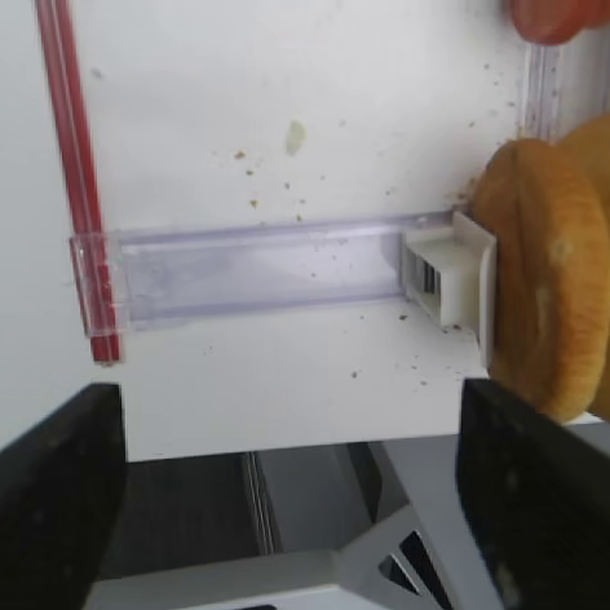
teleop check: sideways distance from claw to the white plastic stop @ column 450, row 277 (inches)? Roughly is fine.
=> I'd say 2in to the right.
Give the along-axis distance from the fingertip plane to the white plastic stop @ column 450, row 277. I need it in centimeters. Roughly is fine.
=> It's 9cm.
